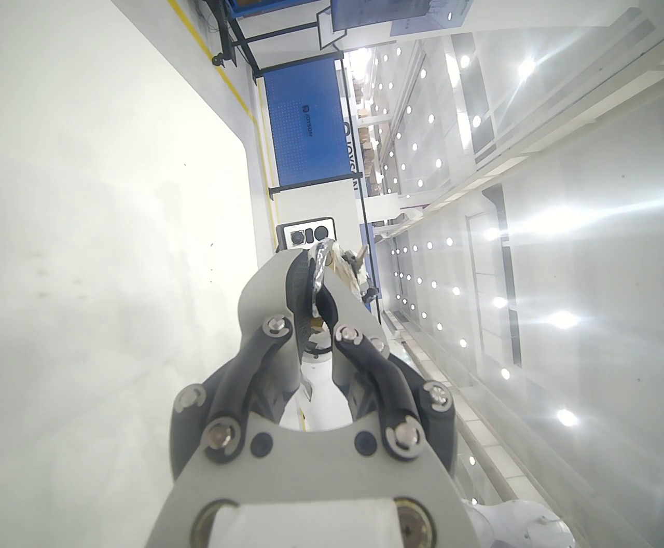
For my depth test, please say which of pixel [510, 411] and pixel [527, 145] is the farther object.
Pixel [510, 411].
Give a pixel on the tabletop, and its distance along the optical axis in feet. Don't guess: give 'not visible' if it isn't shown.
[102, 206], 0.8 feet
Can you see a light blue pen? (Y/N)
N.
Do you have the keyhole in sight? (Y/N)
N.
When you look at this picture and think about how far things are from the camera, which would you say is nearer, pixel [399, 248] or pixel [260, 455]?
Pixel [260, 455].
